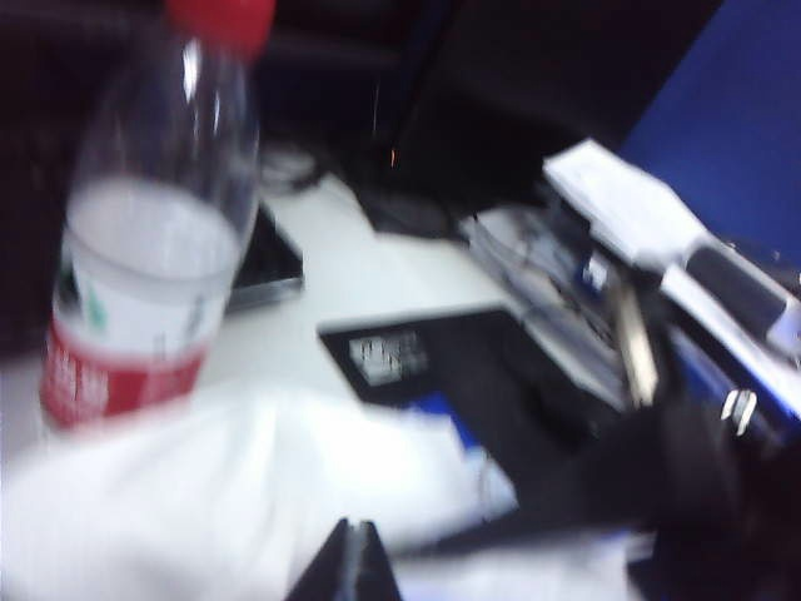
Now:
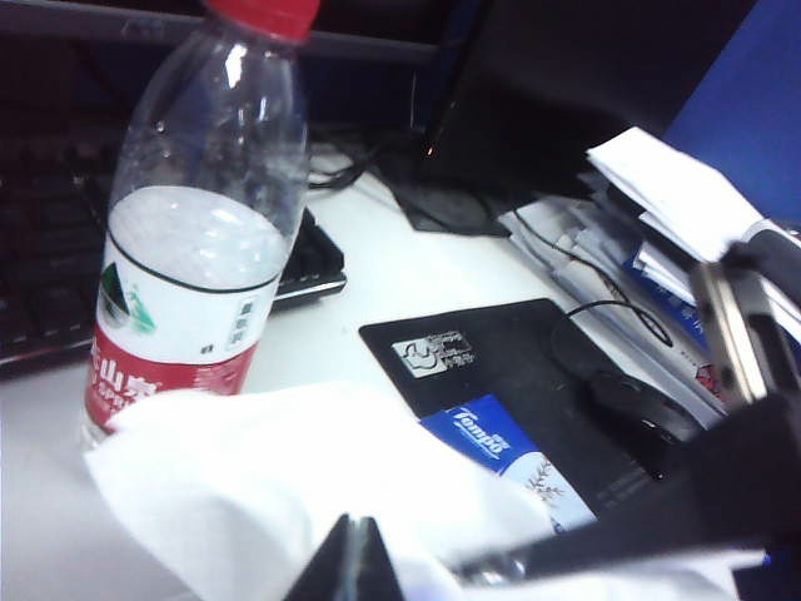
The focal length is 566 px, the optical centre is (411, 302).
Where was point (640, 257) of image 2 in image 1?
[590, 265]
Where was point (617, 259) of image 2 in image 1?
[569, 267]
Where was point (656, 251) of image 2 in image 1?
[604, 259]
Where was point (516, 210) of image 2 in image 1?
[476, 216]
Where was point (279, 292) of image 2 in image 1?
[236, 288]
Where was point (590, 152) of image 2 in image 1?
[547, 161]
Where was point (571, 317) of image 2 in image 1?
[524, 320]
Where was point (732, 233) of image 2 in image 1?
[675, 245]
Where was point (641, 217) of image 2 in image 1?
[590, 229]
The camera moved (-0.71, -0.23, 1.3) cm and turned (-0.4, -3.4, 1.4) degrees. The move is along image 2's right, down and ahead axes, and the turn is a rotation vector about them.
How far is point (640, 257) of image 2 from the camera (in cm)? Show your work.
Same point in image 1: (590, 265)
Lens distortion: small
Without the rotation = (590, 265) rotated by (0.4, 3.4, -1.4) degrees = (627, 255)
Disparity in x = 627 - 640 = -13 px
Pixels from centre = 627 - 411 = 216 px
Depth = (focal length * move right - pixels from centre * move ahead) / disparity = (566 * (-0.71) - 216 * 1.3) / (-13) = (-401.86 - 280.8) / (-13) = -682.66 / (-13) = 52.5 cm
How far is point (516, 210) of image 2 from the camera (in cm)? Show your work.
Same point in image 1: (476, 216)
Lens distortion: small
Without the rotation = (476, 216) rotated by (0.4, 3.4, -1.4) degrees = (508, 209)
Disparity in x = 508 - 516 = -8 px, too small to triangulate
Depth by eye ≈ 64.3 cm
